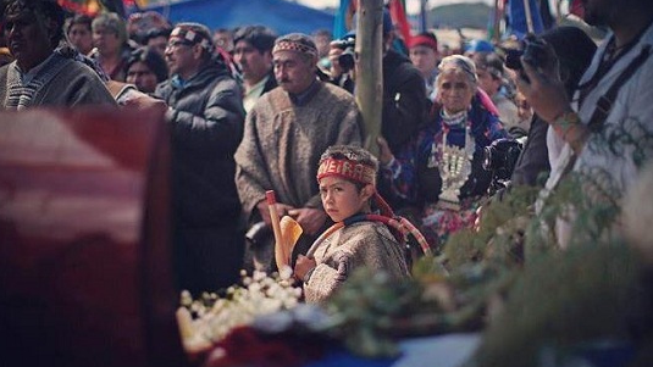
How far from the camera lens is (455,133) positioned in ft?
18.5

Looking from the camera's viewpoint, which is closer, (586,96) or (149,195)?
(149,195)

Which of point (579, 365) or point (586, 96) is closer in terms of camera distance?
point (579, 365)

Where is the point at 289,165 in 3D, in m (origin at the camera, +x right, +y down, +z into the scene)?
(-0.20, -0.10, 5.30)

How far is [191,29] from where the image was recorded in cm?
573

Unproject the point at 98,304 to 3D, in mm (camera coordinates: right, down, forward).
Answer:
(-459, 243, 1913)

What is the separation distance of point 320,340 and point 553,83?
123cm

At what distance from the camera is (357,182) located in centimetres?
434

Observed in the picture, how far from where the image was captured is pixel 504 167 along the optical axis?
446 centimetres

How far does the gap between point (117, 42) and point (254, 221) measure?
2.57 m

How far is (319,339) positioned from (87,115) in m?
0.68

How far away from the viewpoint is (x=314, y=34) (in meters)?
10.6

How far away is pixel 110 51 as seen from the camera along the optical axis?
7242 mm

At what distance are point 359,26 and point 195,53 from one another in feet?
3.51

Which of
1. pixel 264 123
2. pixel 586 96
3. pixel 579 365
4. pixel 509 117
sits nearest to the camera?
pixel 579 365

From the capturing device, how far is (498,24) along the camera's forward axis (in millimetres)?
10408

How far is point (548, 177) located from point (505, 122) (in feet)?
13.4

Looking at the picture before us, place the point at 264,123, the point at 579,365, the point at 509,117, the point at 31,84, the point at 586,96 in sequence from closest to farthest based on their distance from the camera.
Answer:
the point at 579,365
the point at 586,96
the point at 31,84
the point at 264,123
the point at 509,117

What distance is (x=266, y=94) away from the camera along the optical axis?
556 cm

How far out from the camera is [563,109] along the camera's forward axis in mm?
2799

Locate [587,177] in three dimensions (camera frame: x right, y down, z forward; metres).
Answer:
(0.68, -0.02, 2.47)

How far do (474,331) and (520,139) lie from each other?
3.13 metres

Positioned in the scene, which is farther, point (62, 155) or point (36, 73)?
point (36, 73)
